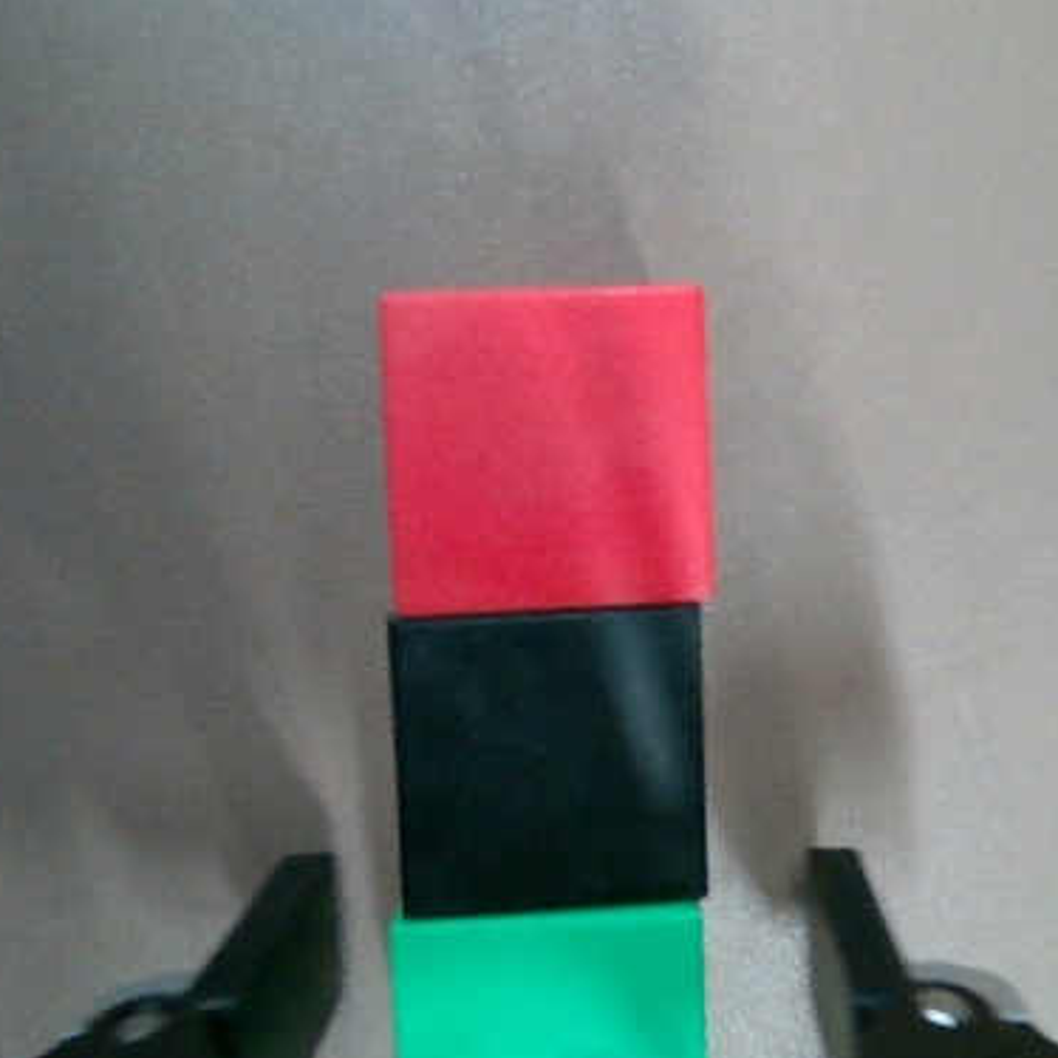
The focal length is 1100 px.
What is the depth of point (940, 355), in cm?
15.7
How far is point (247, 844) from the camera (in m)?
0.153
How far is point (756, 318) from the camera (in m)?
0.155
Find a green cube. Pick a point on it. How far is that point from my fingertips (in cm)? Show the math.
Where the fingertips would meet: pixel (571, 892), depth: about 16.4 cm
Green cube: pixel (553, 1028), depth: about 11.9 cm
Ahead = object depth - fingertip depth = 11.9 - 16.4 = -4.5 cm
Right of the fingertips: about 0.1 cm
Down from the fingertips: about -0.1 cm
Distance = sqrt(ahead^2 + right^2 + down^2) = sqrt((-4.5)^2 + 0.1^2 + (-0.1)^2) = 4.5 cm
